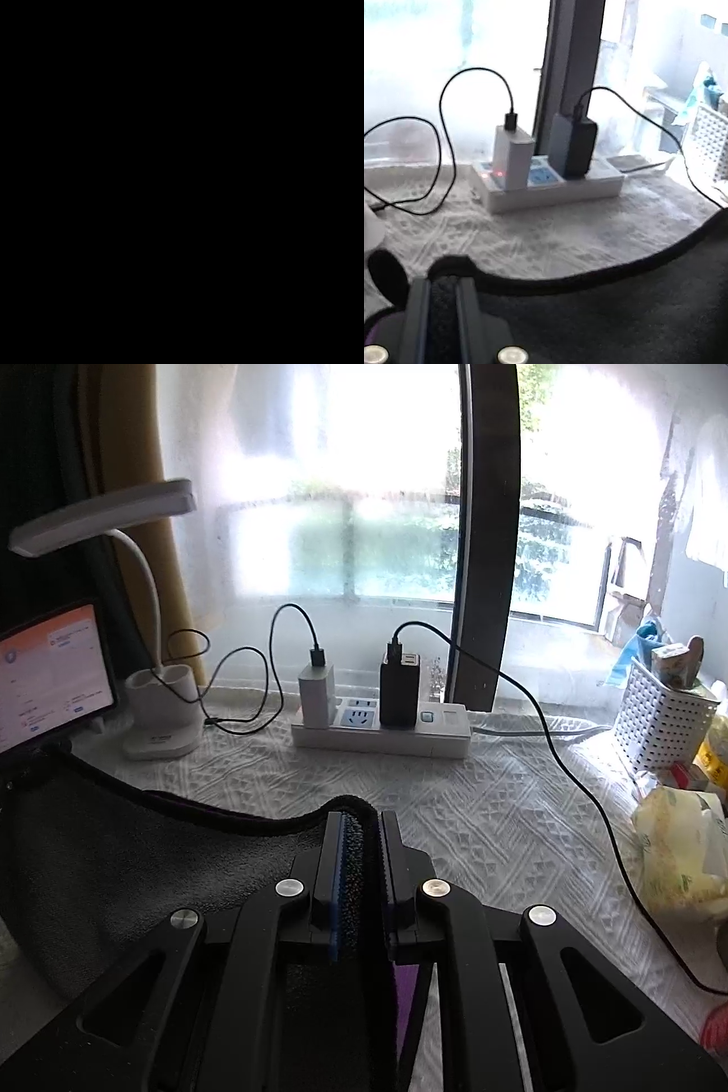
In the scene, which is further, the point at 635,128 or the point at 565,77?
the point at 635,128

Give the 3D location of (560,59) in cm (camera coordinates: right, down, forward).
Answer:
(3.2, -19.7, 54.3)

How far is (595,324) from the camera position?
14.3 cm

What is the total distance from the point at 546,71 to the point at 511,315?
1.635 feet

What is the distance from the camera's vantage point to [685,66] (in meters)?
0.742

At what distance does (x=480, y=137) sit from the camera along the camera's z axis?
562 millimetres

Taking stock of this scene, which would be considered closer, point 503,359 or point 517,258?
point 503,359

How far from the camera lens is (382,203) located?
324 millimetres

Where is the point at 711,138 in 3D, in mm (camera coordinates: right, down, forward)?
(283, -73, 534)

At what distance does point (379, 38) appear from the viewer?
1.321 feet

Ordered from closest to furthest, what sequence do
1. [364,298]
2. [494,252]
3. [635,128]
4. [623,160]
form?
1. [364,298]
2. [494,252]
3. [623,160]
4. [635,128]

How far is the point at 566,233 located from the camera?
360 mm

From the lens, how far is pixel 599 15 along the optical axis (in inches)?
20.48

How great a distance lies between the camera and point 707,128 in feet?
1.761

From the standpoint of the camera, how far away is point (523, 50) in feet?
1.762

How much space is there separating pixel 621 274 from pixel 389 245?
210 millimetres

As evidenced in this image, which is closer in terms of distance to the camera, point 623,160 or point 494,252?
point 494,252

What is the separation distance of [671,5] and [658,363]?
0.694 meters

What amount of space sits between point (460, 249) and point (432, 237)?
30 millimetres

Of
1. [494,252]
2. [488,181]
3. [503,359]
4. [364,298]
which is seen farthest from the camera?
[488,181]

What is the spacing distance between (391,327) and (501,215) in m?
0.280

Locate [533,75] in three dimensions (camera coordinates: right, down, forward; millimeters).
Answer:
(-14, -179, 574)

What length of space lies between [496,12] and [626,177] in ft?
1.011
